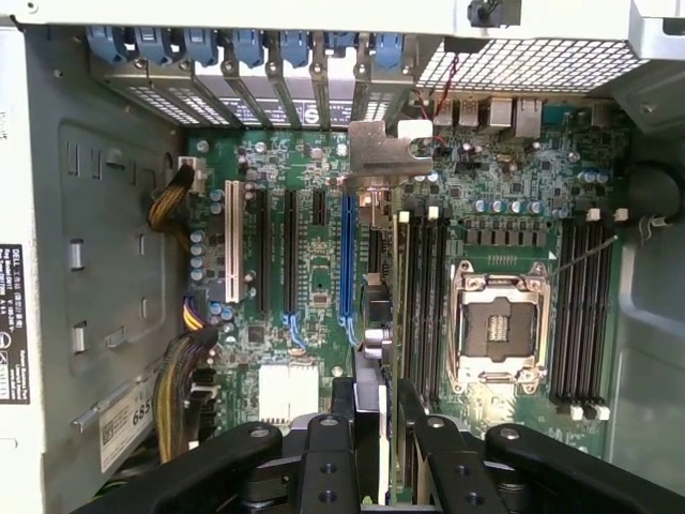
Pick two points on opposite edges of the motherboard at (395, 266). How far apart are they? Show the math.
Physical size ≈ 31.7 cm
Endpoints: (191, 253), (617, 282)
Size in the image = √((617 - 191)² + (282 - 253)²) = 427 px
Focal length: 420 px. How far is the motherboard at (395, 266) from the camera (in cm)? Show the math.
Distance = focal length × physical size / size in the image = 420 × 31.7 / 427 = 31.2 cm
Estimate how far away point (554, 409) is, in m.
0.326
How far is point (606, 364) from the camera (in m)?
0.319
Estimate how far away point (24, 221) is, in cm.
16.2
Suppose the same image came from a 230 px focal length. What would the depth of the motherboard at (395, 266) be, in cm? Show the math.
Distance = focal length × physical size / size in the image = 230 × 31.7 / 427 = 17.1 cm
